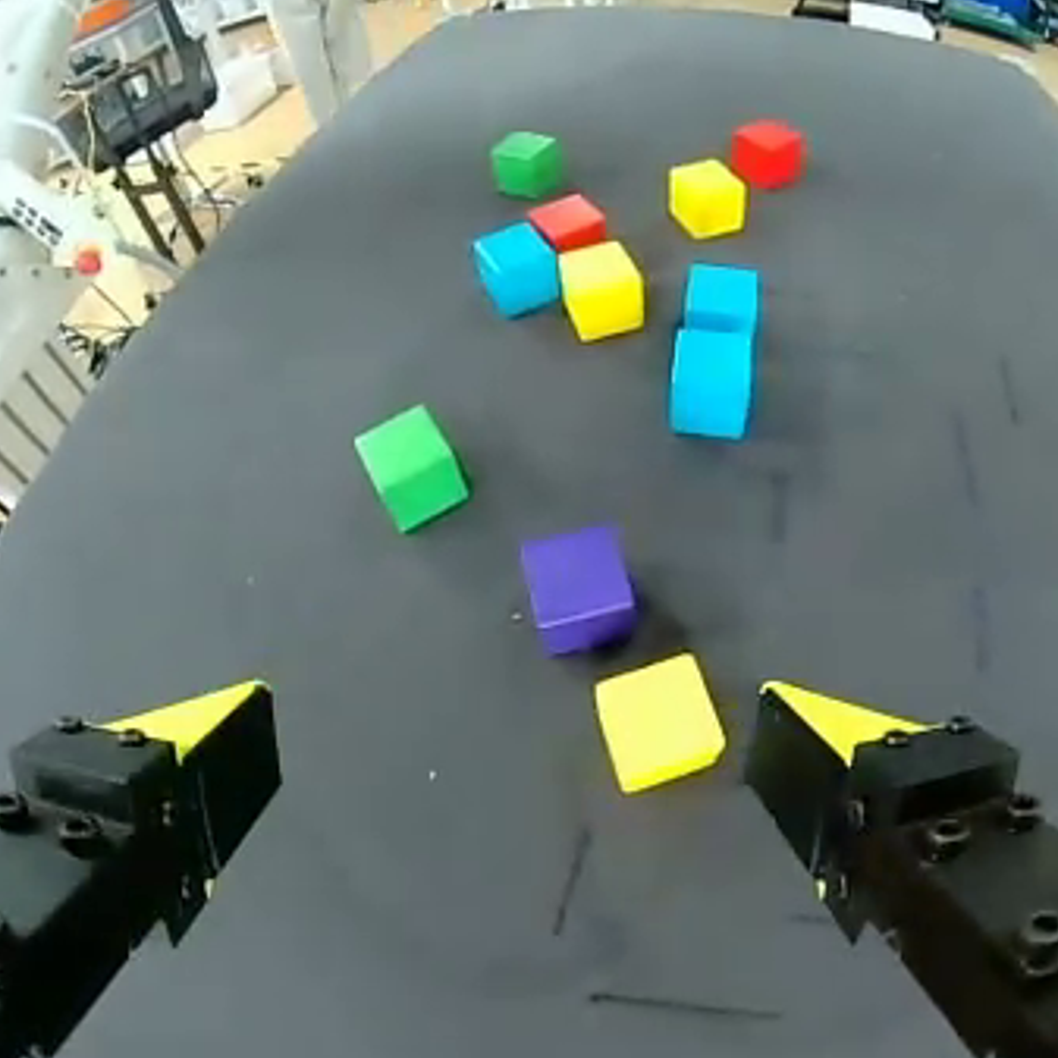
Prompt: Would you say the green cube seen at (409, 459) or the yellow cube seen at (660, 726) is farther from the camera?
1: the yellow cube
2: the green cube
Response: 2

Prompt: i wonder if the purple cube seen at (576, 579) is wider than 1 cm
1: No
2: Yes
Response: 2

Prompt: Quick one: is the green cube seen at (409, 459) under 4.1 cm wide?
1: Yes
2: No
Response: 1

Prompt: Depth reading at the purple cube seen at (576, 579)?
1: 5.6 cm
2: 20.1 cm
3: 38.2 cm
4: 10.6 cm
Response: 2

